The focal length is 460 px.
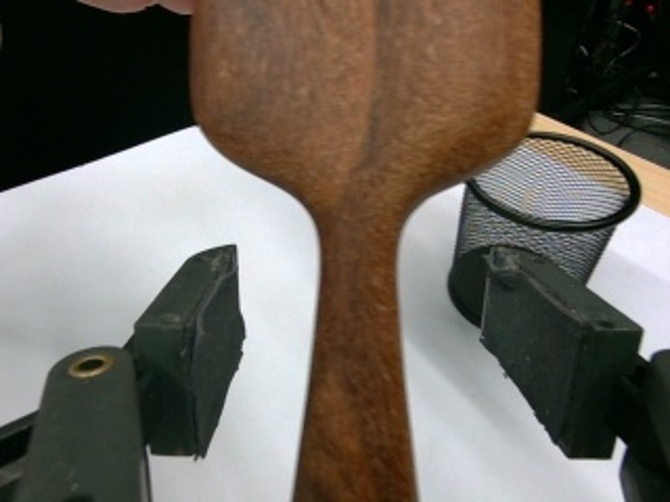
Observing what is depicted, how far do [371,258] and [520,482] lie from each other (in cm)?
19.3

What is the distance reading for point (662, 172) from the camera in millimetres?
437

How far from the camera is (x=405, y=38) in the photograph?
9.6cm

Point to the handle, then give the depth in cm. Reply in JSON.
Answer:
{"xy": [356, 346], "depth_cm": 9.3}

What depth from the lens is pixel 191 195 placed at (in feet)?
1.354

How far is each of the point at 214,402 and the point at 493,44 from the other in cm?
9.1

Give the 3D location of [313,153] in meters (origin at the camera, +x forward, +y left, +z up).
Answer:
(0.098, 0.005, 0.021)

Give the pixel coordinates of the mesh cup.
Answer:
(553, 210)

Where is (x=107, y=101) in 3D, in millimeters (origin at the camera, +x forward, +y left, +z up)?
(713, 363, 239)

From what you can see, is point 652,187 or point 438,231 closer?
point 438,231

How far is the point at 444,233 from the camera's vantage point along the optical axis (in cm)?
36.1

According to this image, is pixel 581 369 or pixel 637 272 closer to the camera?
pixel 581 369

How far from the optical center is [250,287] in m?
0.329

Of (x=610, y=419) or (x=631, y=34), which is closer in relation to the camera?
(x=610, y=419)

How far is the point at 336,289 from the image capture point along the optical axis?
96 millimetres

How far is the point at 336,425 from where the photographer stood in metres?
0.091

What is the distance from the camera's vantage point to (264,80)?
99mm

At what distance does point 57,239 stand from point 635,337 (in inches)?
16.29

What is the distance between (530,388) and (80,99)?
2.580 feet
